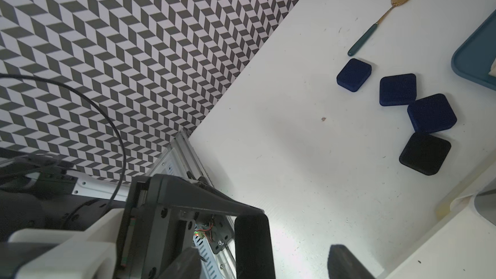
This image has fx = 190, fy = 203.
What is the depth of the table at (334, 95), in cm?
43.5
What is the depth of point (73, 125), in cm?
48.3
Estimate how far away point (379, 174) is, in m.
0.36
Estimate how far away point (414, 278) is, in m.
0.29
